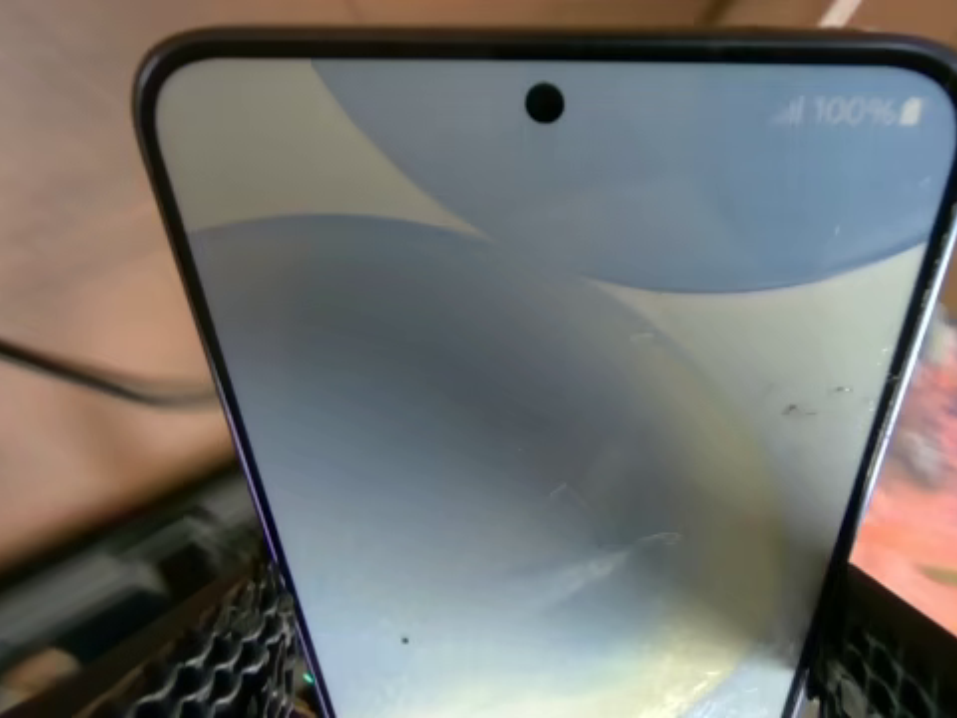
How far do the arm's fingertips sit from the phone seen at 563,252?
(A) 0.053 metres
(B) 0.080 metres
A
